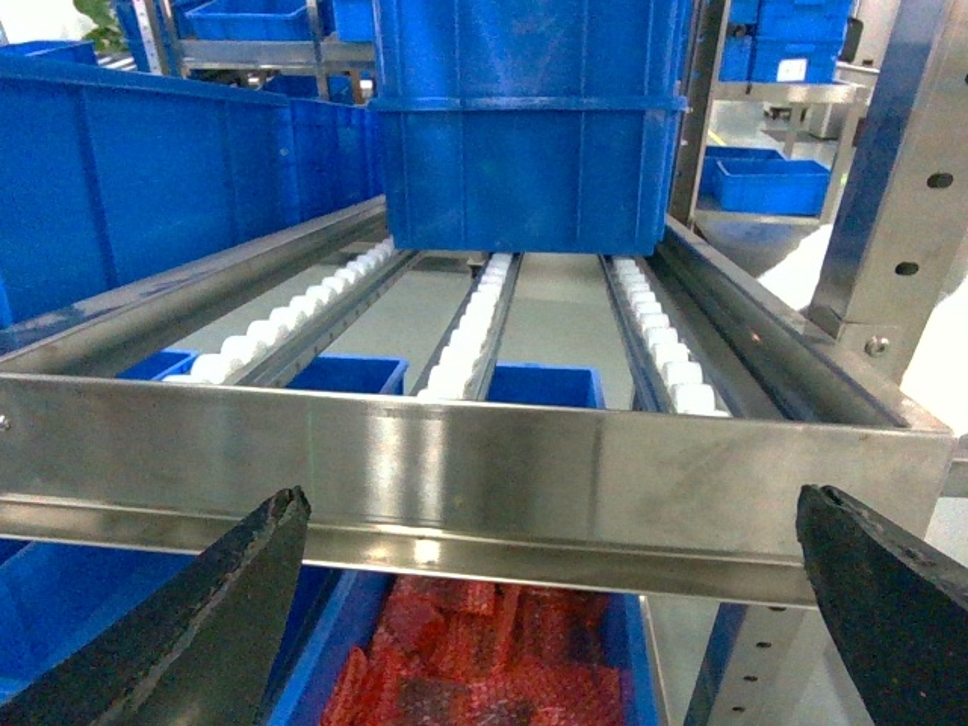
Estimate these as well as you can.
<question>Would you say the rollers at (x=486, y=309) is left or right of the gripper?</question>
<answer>left</answer>
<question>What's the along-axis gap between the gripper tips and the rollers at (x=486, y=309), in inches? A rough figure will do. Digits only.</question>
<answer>16</answer>
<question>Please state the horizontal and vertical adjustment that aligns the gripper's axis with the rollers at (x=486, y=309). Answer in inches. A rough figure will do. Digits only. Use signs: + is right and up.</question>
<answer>[-1, -5]</answer>
